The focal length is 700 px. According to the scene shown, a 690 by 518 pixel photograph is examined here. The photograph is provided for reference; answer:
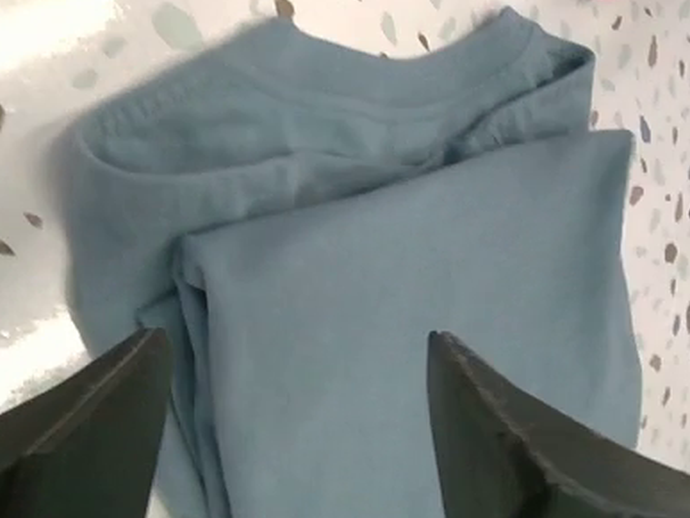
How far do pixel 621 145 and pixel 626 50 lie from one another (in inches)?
4.73

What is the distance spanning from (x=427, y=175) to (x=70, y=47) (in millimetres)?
147

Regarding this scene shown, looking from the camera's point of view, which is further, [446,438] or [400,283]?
[400,283]

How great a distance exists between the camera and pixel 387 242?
264 mm

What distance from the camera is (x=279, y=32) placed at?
251mm

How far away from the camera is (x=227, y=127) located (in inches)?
9.43

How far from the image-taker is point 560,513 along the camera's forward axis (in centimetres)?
6.6

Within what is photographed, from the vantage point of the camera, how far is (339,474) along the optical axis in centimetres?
26.1

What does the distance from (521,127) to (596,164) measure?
42 millimetres

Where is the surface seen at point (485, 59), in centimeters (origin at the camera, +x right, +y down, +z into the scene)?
(6.8, -9.7, 33.3)

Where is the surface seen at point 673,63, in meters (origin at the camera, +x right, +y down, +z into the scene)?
(0.233, -0.139, 0.488)

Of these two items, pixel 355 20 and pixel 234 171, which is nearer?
pixel 234 171

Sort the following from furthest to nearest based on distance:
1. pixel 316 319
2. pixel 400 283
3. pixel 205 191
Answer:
pixel 400 283
pixel 316 319
pixel 205 191

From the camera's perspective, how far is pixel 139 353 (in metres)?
0.126

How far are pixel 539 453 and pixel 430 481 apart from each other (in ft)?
0.733

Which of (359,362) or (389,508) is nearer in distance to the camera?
(359,362)

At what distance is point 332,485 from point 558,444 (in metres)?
0.185

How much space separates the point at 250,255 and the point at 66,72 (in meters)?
0.079

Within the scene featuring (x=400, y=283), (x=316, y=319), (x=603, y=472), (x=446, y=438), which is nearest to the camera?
(x=603, y=472)

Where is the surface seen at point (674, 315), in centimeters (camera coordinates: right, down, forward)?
(24.8, 4.3, 52.5)

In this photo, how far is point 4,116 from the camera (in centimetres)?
19.1

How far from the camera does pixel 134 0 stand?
213 mm

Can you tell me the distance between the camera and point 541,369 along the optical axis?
1.108 feet
